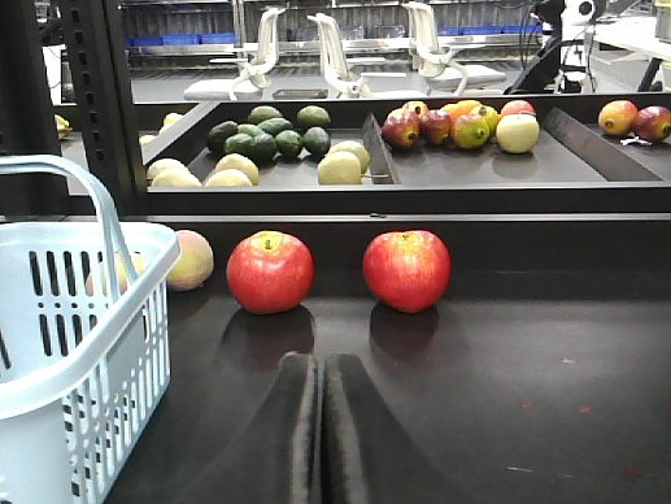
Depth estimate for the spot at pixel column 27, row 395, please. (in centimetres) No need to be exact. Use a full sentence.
The camera is separated from the spot at pixel column 27, row 395 by 34 cm.
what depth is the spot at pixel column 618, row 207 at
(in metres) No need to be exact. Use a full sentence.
From the viewpoint of this photo, the spot at pixel column 618, row 207 is 0.90 m away.
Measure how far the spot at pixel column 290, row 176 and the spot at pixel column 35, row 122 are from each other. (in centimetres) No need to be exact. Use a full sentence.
Between the spot at pixel column 290, row 176 and the spot at pixel column 35, row 122, the distance is 47 cm.
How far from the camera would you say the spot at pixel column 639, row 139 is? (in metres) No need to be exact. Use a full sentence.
The camera is separated from the spot at pixel column 639, row 139 by 1.36 m.
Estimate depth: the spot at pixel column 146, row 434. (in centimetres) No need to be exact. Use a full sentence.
The spot at pixel column 146, row 434 sits 54 cm from the camera.
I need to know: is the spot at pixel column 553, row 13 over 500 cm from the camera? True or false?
false
